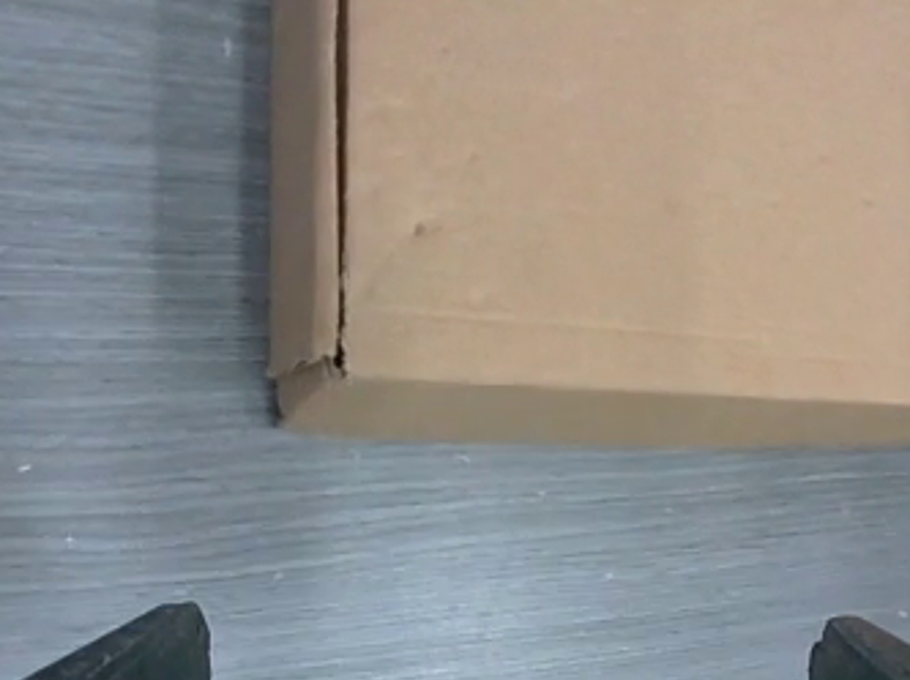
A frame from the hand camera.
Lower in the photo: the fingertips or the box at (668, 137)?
the fingertips
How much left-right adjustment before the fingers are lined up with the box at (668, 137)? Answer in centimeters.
right 4
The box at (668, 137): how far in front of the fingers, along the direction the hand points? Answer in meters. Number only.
0.19
